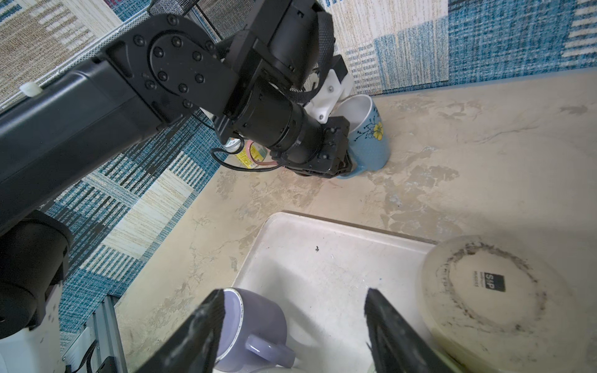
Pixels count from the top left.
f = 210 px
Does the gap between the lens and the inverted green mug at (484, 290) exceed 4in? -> Yes
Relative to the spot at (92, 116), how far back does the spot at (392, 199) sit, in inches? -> Approx. 7.0in
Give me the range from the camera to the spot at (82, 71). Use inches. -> Approx. 5.3in
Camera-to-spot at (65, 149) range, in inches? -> Approx. 5.9in
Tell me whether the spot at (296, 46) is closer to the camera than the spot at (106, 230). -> Yes
